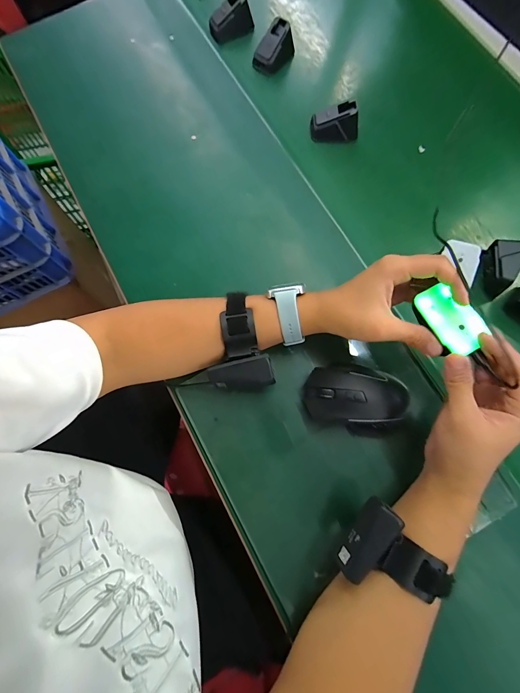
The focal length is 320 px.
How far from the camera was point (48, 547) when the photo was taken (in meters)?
0.267

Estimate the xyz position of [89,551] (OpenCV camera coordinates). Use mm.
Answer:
(-166, 199, 311)

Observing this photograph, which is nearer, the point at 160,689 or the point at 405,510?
the point at 160,689

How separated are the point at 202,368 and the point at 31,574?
0.733 feet

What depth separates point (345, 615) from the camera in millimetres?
288

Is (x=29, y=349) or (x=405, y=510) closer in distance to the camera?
(x=29, y=349)

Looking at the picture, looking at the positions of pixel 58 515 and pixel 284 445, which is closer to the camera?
pixel 58 515

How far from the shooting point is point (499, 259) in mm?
398

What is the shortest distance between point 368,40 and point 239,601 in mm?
1181

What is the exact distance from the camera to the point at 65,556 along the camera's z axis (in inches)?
11.25

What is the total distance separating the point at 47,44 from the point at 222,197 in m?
0.408

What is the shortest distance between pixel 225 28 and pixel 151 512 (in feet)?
2.370

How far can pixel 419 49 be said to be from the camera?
62.0cm

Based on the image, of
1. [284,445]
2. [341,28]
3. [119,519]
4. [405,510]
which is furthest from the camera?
[341,28]

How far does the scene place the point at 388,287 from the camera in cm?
30.0

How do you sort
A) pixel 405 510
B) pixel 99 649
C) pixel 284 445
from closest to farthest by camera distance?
1. pixel 99 649
2. pixel 405 510
3. pixel 284 445

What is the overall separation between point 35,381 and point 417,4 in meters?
0.883

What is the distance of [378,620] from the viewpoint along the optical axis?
27.3 centimetres

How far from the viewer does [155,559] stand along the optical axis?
0.343m

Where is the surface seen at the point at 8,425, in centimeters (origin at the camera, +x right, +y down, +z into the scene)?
(-18.7, 5.9, 23.8)

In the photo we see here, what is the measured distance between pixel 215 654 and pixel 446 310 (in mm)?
546

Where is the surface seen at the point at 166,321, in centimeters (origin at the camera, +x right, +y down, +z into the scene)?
(-9.6, -2.6, 33.0)

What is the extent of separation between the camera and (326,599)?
308 millimetres
